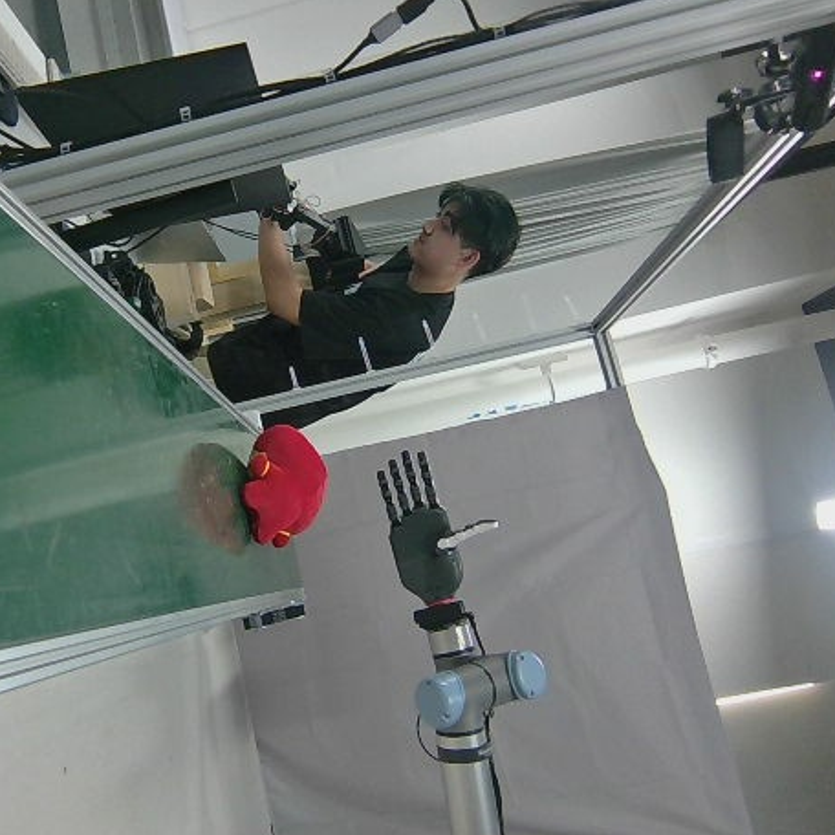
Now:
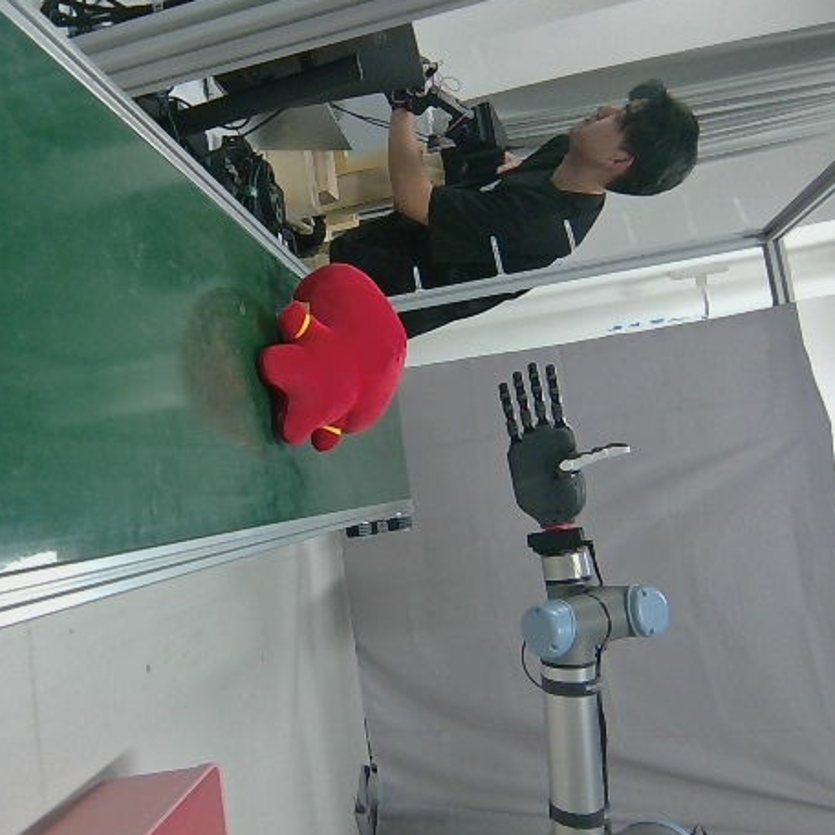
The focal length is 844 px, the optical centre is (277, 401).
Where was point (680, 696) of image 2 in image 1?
[563, 757]
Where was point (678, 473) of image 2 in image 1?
[541, 545]
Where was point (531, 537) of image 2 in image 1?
[417, 614]
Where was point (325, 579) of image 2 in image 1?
[224, 674]
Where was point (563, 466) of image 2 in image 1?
[440, 544]
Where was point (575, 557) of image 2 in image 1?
[458, 630]
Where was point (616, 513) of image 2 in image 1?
[490, 586]
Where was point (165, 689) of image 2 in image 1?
[81, 791]
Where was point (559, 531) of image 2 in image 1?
[442, 606]
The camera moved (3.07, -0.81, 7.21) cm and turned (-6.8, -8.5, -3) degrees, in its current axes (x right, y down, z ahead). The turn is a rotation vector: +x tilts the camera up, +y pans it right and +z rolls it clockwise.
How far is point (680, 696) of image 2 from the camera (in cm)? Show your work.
Match in image 1: (563, 757)
Lens distortion: small
With the camera's turn undone = (563, 757) rotated by (6.8, 8.5, 3) degrees = (677, 679)
Shift in y = 679 - 696 = -17 px
Pixels from centre = 679 - 401 = 278 px
Depth = (focal length * move down - pixels from centre * move ahead) / shift = (844 * (-0.81) - 278 * 7.21) / (-17) = (-683.64 - 2004.38) / (-17) = -2688.02 / (-17) = 158.1 cm
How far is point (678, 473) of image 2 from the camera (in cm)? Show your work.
Match in image 1: (541, 545)
Lens distortion: small
With the camera's turn undone = (541, 545) rotated by (6.8, 8.5, 3) degrees = (675, 466)
Shift in y = 466 - 473 = -7 px, too small to triangulate
Depth: about 163.0 cm
